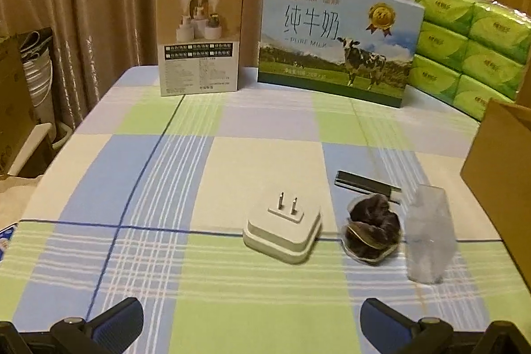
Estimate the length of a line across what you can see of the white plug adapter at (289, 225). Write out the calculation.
True size ≈ 6.3 cm
Edges: (251, 210), (316, 236)
Apparent size = √((316 − 251)² + (236 − 210)²) = 70 px
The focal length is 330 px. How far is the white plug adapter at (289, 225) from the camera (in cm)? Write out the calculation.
Distance = focal length × true size / apparent size = 330 × 6.3 / 70 = 29.7 cm
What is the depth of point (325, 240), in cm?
31.7
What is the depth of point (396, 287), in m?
0.28
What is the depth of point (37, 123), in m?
1.11
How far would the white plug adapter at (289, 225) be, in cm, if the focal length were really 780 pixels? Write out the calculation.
Distance = focal length × true size / apparent size = 780 × 6.3 / 70 = 70.2 cm
